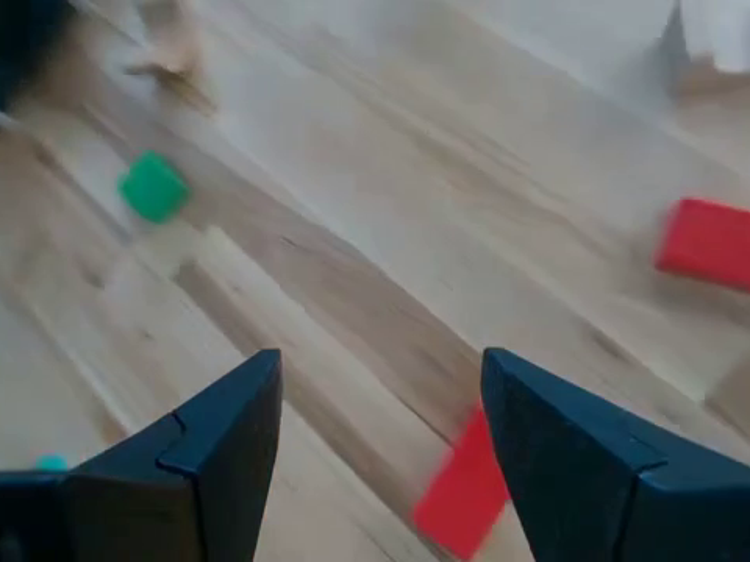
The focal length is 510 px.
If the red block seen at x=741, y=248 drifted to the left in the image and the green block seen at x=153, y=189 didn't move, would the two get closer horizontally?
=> Yes.
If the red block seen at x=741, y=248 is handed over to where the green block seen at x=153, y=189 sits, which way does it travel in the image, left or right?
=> Left.
